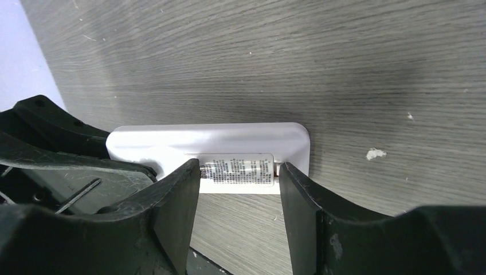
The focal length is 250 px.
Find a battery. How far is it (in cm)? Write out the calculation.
Position in the image: (238, 171)
Opposite edges: (235, 153), (235, 184)
Apparent size = 184 - 153 = 31 px
True size ≈ 1.9 cm
Distance = focal length · true size / apparent size = 250 · 1.9 / 31 = 15.3 cm
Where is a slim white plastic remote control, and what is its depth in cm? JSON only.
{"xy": [212, 144], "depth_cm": 14.9}
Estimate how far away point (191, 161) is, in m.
0.139
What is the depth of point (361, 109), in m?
0.131
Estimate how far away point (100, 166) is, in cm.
15.2
